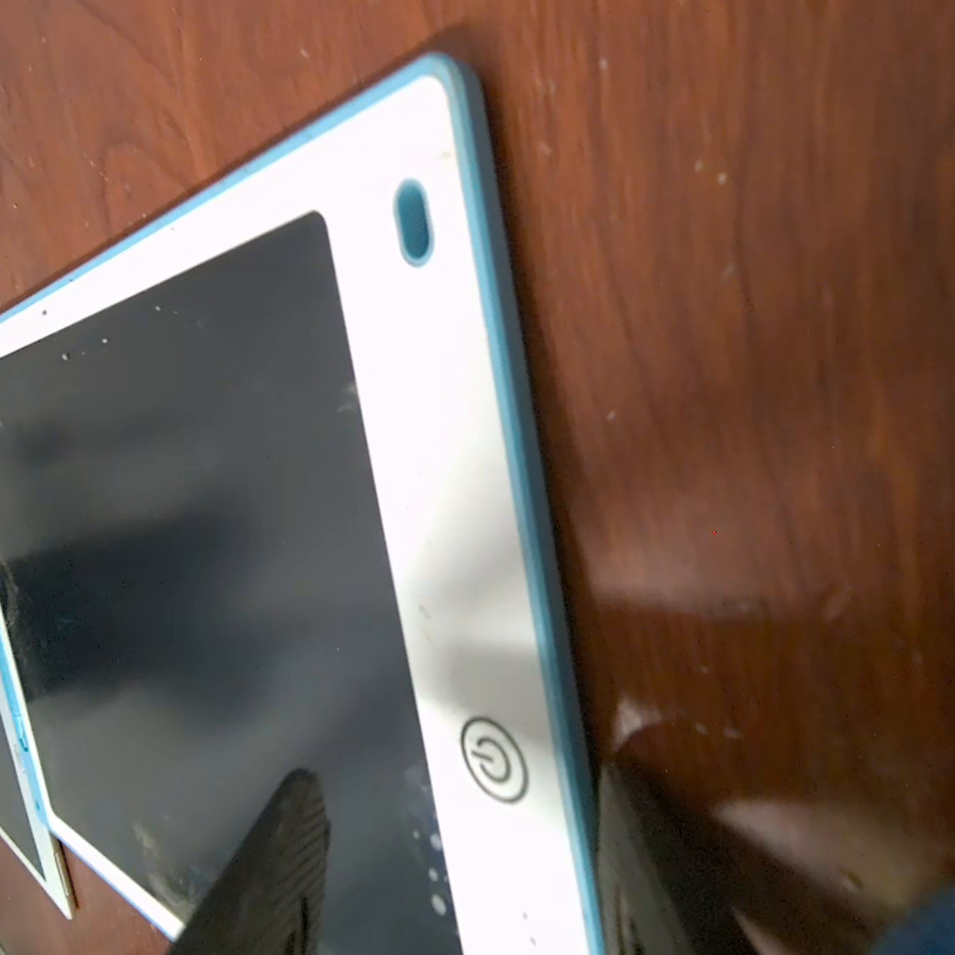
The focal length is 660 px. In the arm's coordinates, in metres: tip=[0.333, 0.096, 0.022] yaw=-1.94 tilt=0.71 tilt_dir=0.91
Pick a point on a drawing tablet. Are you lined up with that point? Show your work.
Drawing tablet: pixel (239, 432)
Spot straight below the gripper: (517, 781)
Offset right in the image: about -0.068 m
Offset up in the image: about 0.040 m
Image right, in the arm's axes = (cos(yaw), sin(yaw)) = (cos(-1.94), sin(-1.94)) = (-0.361, -0.933)
Image up, in the arm's axes = (-sin(yaw), cos(yaw)) = (0.933, -0.361)
Move = offset right * image right + offset up * image up = -0.068 * (-0.361, -0.933) + 0.040 * (0.933, -0.361) = (0.062, 0.049) m
New position = tip + move = (0.333, 0.096) + (0.062, 0.049) = (0.395, 0.145) m
Length of the move = sqrt(0.062^2 + 0.049^2) = 0.079 m
Lined up (within 0.02 m)? 0.079 >= 0.02, so no
